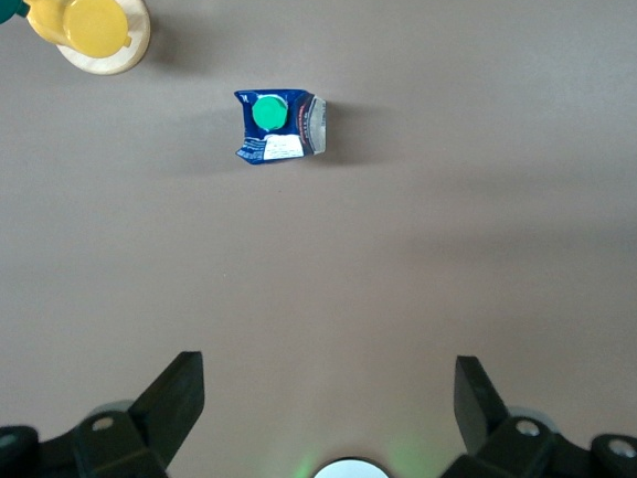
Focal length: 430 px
For the TCP to aim directly at the milk at column 280, row 125, the required in-plane correction is 6 centimeters left and 13 centimeters up.
The approach-axis offset between the TCP and the milk at column 280, row 125 is 25 centimeters.
